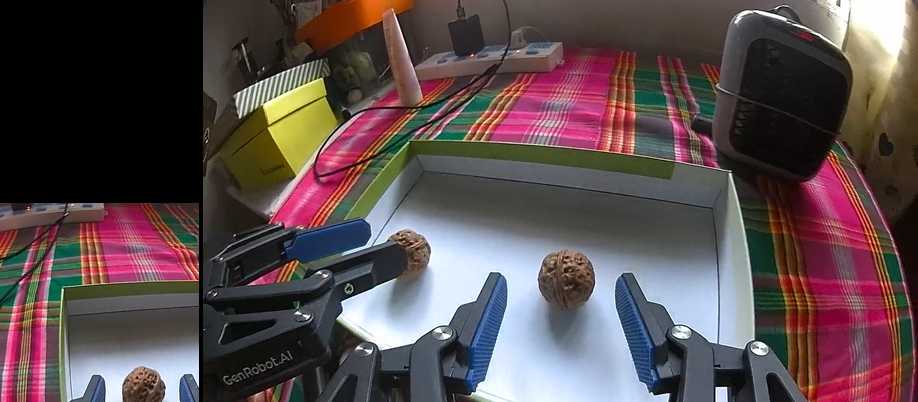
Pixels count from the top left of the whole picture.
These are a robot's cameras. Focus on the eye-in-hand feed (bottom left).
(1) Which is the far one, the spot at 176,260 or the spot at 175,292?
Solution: spot at 176,260
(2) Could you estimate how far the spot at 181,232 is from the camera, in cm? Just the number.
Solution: 35
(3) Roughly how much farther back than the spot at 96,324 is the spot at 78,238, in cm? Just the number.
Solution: 12
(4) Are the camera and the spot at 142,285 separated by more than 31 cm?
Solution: no
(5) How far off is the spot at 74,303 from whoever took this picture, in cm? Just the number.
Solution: 19
